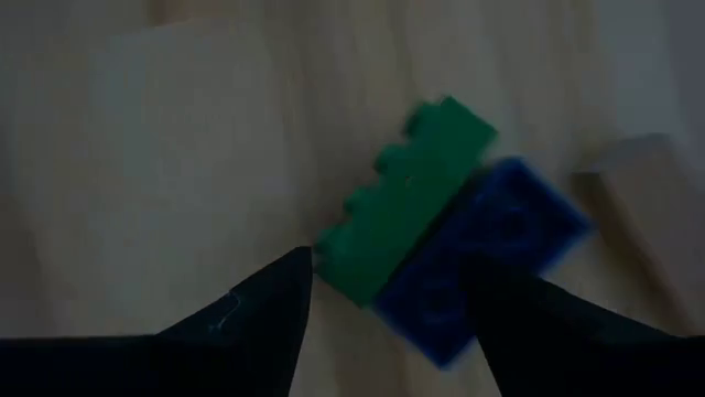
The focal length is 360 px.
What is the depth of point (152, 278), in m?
0.144
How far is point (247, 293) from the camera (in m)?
0.074
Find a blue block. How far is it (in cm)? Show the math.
Location: (510, 221)
Endpoints: (398, 332), (549, 188)
Span in pixels = √((549 - 398)² + (332 - 188)²) = 209 px
Actual span ≈ 6.2 cm
Depth = focal length × actual span / span in pixels = 360 × 6.2 / 209 = 10.7 cm
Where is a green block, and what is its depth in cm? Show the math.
Location: (424, 169)
Endpoints: (331, 284), (468, 110)
Span in pixels = √((468 - 331)² + (284 - 110)²) = 221 px
Actual span ≈ 6.2 cm
Depth = focal length × actual span / span in pixels = 360 × 6.2 / 221 = 10.1 cm
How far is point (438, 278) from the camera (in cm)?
10.7
